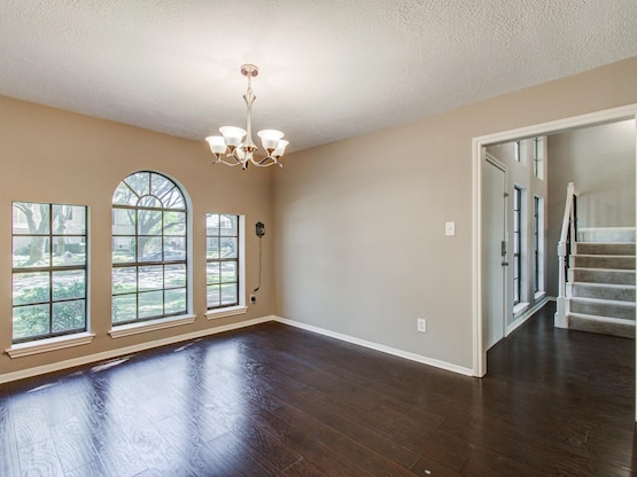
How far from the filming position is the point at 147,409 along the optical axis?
2310 mm

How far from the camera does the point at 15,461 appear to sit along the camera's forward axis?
1.74 meters

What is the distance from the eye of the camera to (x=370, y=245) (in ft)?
12.6

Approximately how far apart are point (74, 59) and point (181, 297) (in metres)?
2.76

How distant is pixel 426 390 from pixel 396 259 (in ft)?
4.41

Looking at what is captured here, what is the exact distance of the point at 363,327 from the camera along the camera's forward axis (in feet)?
12.8

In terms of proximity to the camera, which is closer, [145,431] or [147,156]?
[145,431]

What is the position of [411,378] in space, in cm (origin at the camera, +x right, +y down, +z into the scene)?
(83, 127, 297)

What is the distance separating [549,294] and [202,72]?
725 cm

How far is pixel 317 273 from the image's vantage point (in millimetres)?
4409

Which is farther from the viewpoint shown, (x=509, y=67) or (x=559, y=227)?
(x=559, y=227)

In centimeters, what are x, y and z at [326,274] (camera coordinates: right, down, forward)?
(9, 48, 430)

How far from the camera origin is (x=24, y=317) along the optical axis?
2878 millimetres

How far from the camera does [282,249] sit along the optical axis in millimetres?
4854

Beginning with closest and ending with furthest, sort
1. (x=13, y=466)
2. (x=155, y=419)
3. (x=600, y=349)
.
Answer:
(x=13, y=466) < (x=155, y=419) < (x=600, y=349)

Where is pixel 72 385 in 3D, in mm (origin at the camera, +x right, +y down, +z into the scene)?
(-2114, 1267, 2639)

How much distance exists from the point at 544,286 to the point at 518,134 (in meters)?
4.97

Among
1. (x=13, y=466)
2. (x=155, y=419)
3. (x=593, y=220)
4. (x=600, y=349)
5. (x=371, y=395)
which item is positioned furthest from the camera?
(x=593, y=220)

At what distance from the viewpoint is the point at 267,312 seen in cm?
494

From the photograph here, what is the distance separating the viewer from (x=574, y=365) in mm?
3358

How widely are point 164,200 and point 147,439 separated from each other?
2.69 meters

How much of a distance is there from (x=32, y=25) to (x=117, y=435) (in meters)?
2.56

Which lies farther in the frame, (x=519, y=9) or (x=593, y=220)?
(x=593, y=220)
